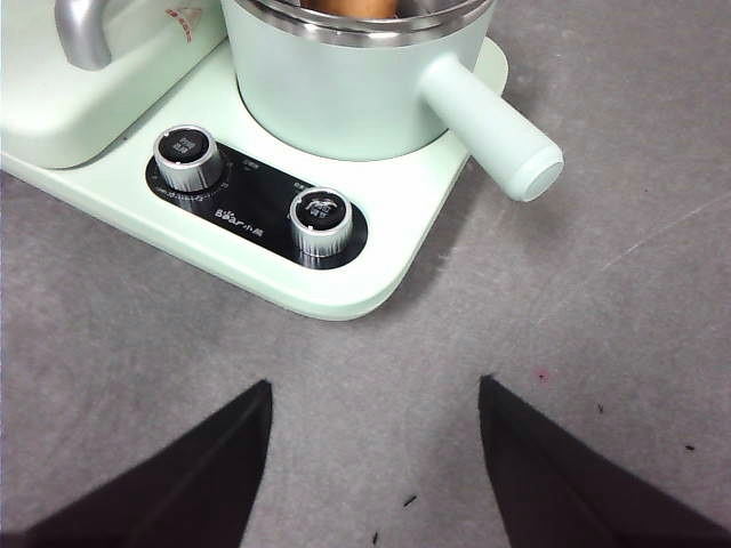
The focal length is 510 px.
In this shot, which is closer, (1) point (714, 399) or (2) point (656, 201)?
(1) point (714, 399)

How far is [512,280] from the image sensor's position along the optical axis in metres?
0.344

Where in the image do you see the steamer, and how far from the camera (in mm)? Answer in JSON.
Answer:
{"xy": [344, 93], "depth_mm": 268}

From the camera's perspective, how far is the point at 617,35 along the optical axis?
485 mm

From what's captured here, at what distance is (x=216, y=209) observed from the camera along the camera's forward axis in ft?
0.942

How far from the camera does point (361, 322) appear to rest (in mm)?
321

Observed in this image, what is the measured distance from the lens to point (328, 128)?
292 millimetres

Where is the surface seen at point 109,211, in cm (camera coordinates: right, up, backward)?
(-14.9, 3.4, -29.0)

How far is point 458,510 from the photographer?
0.270 m

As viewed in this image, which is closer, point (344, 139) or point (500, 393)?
point (500, 393)

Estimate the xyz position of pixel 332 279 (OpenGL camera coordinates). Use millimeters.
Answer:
(-22, -4, -272)

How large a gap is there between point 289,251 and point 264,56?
102 mm

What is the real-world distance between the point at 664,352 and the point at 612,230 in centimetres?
9.3

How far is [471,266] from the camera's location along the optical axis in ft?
1.141

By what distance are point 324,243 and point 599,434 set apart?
0.622 feet

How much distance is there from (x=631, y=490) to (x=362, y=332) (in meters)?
0.246

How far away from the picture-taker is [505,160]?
0.242 meters

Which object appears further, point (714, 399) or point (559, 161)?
point (714, 399)
